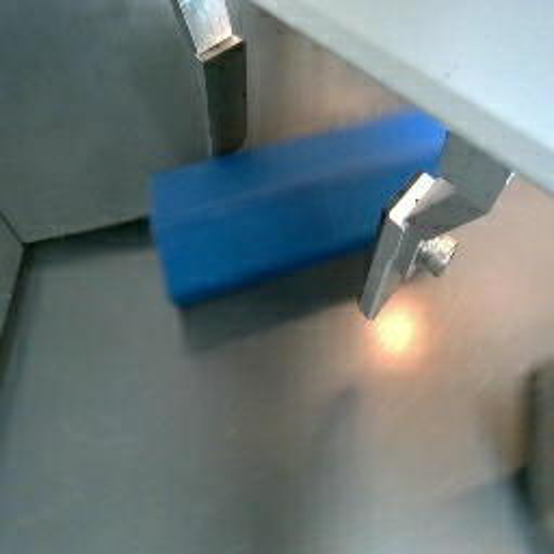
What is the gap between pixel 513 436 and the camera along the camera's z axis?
0.139 metres

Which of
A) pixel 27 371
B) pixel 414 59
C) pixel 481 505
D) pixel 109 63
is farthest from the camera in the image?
pixel 109 63

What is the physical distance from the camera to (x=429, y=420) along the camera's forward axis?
0.142 metres

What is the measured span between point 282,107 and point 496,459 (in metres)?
0.166

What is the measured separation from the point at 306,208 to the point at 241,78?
0.181 feet

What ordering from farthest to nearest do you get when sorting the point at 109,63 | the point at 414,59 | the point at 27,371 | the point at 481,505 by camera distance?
the point at 109,63
the point at 27,371
the point at 481,505
the point at 414,59

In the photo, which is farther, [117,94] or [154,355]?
[117,94]

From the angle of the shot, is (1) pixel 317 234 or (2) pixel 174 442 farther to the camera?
(1) pixel 317 234

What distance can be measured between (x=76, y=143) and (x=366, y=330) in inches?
6.67

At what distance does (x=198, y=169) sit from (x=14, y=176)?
0.107 meters

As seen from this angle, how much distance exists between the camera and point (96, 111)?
0.597ft

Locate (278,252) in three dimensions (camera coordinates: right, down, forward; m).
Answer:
(0.004, -0.010, 0.161)

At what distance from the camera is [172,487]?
0.429ft

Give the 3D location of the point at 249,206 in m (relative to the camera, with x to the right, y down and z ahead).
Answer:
(-0.009, -0.024, 0.148)

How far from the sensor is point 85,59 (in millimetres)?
179

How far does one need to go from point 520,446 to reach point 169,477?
0.465ft

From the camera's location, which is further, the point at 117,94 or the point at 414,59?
the point at 117,94

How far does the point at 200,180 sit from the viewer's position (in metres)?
0.151

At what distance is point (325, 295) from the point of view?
17.5 centimetres

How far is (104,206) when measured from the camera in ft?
0.611

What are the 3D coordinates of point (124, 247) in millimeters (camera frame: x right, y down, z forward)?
(-83, -13, 192)

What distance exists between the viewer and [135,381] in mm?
153

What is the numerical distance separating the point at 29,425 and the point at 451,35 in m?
0.177
